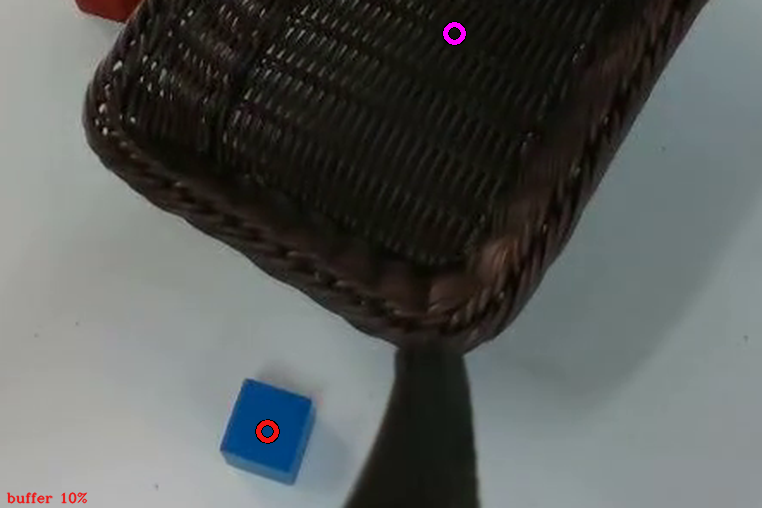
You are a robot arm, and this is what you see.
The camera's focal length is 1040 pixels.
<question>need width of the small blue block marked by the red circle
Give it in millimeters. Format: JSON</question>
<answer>{"answer_mm": 32}</answer>
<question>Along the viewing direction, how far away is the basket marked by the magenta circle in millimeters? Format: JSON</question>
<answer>{"answer_mm": 494}</answer>
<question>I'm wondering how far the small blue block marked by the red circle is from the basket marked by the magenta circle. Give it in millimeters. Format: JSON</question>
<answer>{"answer_mm": 202}</answer>
